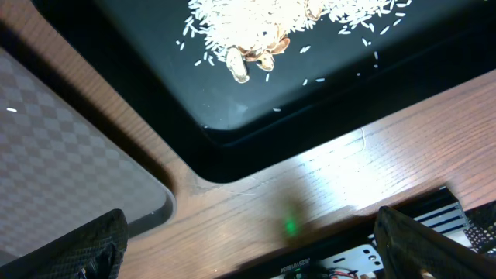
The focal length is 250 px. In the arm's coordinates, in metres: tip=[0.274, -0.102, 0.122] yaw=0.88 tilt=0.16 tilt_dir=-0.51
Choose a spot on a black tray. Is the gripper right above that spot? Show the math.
Black tray: pixel (436, 51)
Where the gripper would land: (242, 91)
Error right in the picture ≈ 0.143 m
Error up in the picture ≈ 0.035 m
Picture right, in the arm's axes = (cos(yaw), sin(yaw)) = (cos(0.88), sin(0.88)) = (0.637, 0.771)
Picture up, in the arm's axes = (-sin(yaw), cos(yaw)) = (-0.771, 0.637)
Move = error right * picture right + error up * picture up = 0.143 * (0.637, 0.771) + 0.035 * (-0.771, 0.637) = (0.064, 0.133) m
New position = tip + move = (0.274, -0.102) + (0.064, 0.133) = (0.338, 0.031) m
Distance to move = sqrt(0.064^2 + 0.133^2) = 0.148 m
Lined up (within 0.02 m)? 0.148 >= 0.02, so no
